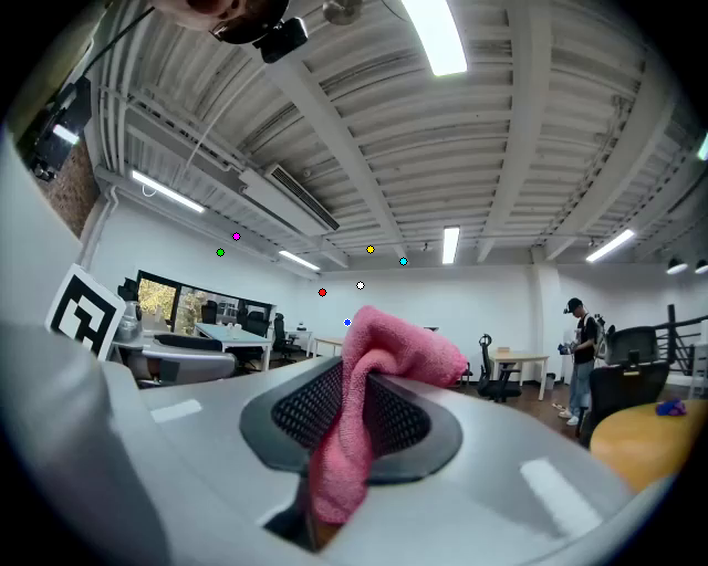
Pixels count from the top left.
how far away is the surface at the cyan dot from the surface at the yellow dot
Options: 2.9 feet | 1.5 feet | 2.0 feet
2.9 feet

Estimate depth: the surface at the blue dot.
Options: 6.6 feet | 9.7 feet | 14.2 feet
14.2 feet

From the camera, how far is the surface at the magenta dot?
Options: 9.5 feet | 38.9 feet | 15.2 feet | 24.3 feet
9.5 feet

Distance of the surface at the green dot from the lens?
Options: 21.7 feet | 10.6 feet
10.6 feet

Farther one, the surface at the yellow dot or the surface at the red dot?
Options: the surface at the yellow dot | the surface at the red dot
the surface at the red dot

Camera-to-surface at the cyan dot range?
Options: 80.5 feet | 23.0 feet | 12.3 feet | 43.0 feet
12.3 feet

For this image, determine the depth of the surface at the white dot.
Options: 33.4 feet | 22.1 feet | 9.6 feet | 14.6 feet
14.6 feet

